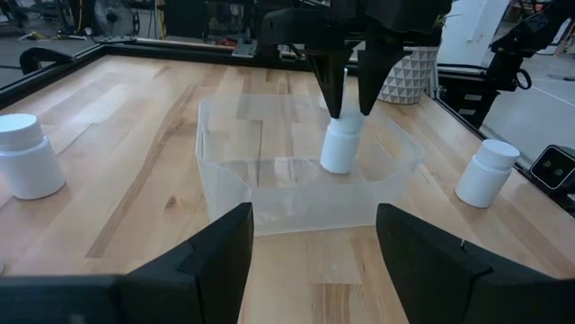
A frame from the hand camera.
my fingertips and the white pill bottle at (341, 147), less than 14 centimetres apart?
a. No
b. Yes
a

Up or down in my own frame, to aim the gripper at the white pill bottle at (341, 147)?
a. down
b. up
a

